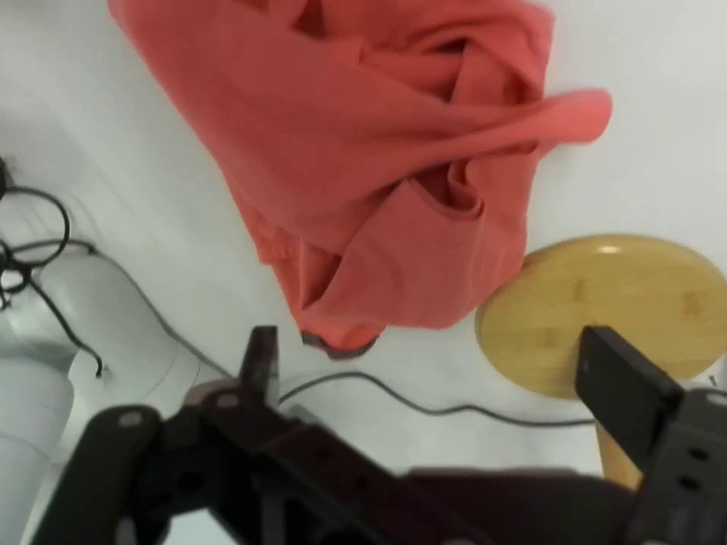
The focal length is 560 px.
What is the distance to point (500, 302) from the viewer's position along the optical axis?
41.5cm

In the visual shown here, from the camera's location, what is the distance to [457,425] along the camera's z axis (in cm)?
54.6

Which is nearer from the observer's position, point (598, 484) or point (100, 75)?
point (598, 484)

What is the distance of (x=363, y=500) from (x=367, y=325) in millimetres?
326

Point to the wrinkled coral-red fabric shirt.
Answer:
(316,136)

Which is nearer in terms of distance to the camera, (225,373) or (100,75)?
(100,75)

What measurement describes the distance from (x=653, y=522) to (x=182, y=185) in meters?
0.37

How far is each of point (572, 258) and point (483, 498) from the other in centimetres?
31.3

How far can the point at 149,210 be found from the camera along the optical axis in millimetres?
413

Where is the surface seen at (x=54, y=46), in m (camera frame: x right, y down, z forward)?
(-0.192, -0.141, 0.331)

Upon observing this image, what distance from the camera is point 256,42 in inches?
10.36

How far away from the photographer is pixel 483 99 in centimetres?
26.0

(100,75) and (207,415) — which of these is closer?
(207,415)

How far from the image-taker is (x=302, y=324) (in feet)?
1.42

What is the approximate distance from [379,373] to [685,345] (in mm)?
236

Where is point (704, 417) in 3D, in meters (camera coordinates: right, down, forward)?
(0.067, 0.029, 0.116)

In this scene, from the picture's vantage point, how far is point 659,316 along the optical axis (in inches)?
15.34

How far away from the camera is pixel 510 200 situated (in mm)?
285
